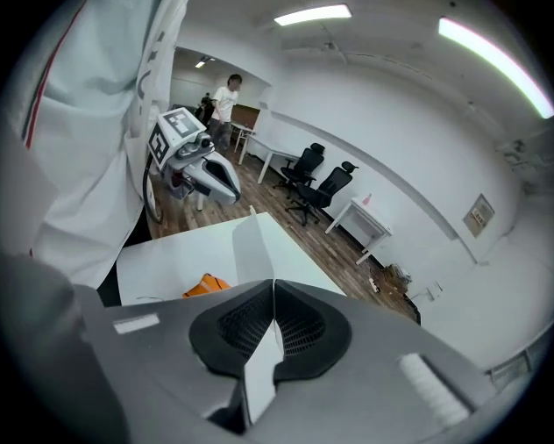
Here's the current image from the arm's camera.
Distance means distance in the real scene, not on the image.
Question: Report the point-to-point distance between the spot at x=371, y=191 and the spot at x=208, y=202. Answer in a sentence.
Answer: The spot at x=208, y=202 lies at a distance from the spot at x=371, y=191 of about 2.44 meters.

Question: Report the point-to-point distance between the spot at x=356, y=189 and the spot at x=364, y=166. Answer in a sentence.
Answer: The spot at x=364, y=166 lies at a distance from the spot at x=356, y=189 of about 0.41 meters.

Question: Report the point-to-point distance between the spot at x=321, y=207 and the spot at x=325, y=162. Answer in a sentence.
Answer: The spot at x=325, y=162 lies at a distance from the spot at x=321, y=207 of about 0.99 meters.

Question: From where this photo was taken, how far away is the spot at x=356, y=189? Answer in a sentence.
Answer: The spot at x=356, y=189 lies at roughly 1.99 meters from the camera.

